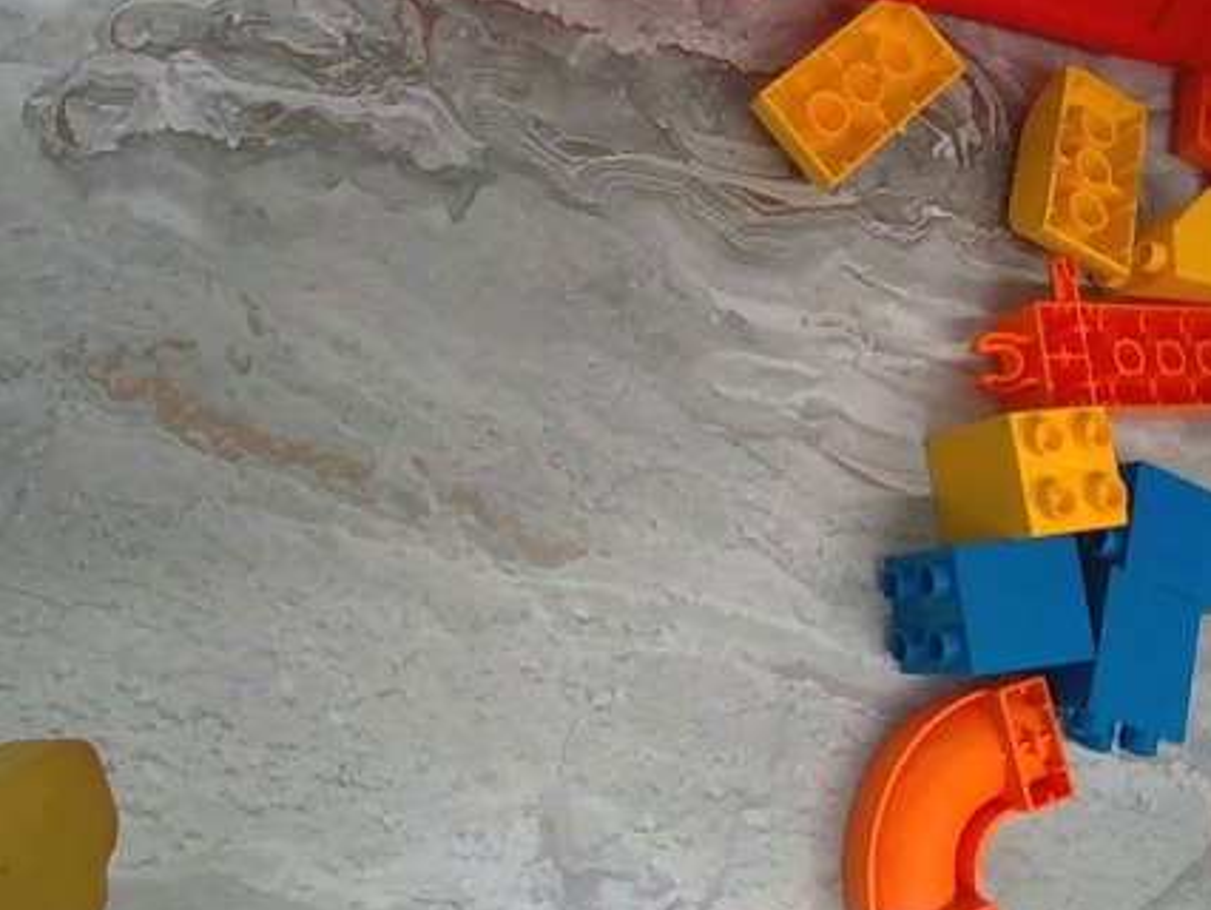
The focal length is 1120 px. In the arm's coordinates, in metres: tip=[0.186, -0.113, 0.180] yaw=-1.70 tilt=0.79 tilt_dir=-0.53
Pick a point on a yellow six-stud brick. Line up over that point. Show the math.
Yellow six-stud brick: pixel (859, 92)
Where the gripper would land: (384, 730)
Offset right in the image ≈ 0.119 m
Offset up in the image ≈ 0.171 m
Image right, in the arm's axes = (cos(yaw), sin(yaw)) = (cos(-1.70), sin(-1.70)) = (-0.129, -0.992)
Image up, in the arm's axes = (-sin(yaw), cos(yaw)) = (0.992, -0.129)
Move = offset right * image right + offset up * image up = 0.119 * (-0.129, -0.992) + 0.171 * (0.992, -0.129) = (0.154, -0.140) m
New position = tip + move = (0.186, -0.113) + (0.154, -0.140) = (0.340, -0.253) m
Length of the move = sqrt(0.154^2 + (-0.140)^2) = 0.208 m
Lined up before moving (within 0.02 m)? 0.208 >= 0.02, so no
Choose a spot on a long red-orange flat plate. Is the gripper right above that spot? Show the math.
Long red-orange flat plate: pixel (1141, 356)
Where the gripper would land: (384, 730)
Offset right in the image ≈ 0.207 m
Offset up in the image ≈ 0.101 m
Image right, in the arm's axes = (cos(yaw), sin(yaw)) = (cos(-1.70), sin(-1.70)) = (-0.129, -0.992)
Image up, in the arm's axes = (-sin(yaw), cos(yaw)) = (0.992, -0.129)
Move = offset right * image right + offset up * image up = 0.207 * (-0.129, -0.992) + 0.101 * (0.992, -0.129) = (0.073, -0.218) m
New position = tip + move = (0.186, -0.113) + (0.073, -0.218) = (0.259, -0.331) m
Length of the move = sqrt(0.073^2 + (-0.218)^2) = 0.230 m
Lined up (within 0.02 m)? 0.230 >= 0.02, so no
